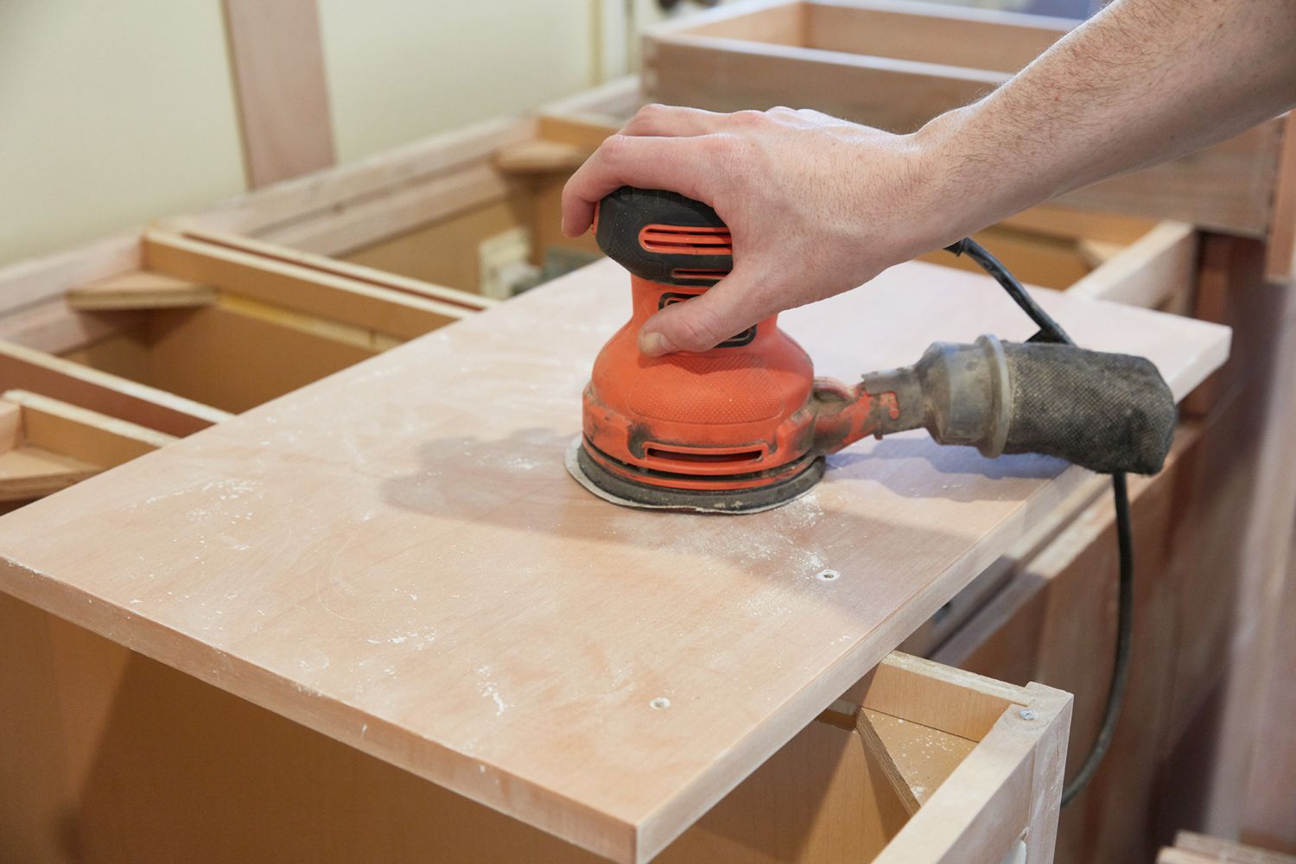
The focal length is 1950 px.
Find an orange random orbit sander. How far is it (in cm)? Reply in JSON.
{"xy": [796, 415], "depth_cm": 94.9}
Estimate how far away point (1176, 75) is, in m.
0.841
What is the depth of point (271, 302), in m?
1.337
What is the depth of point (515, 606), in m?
0.864
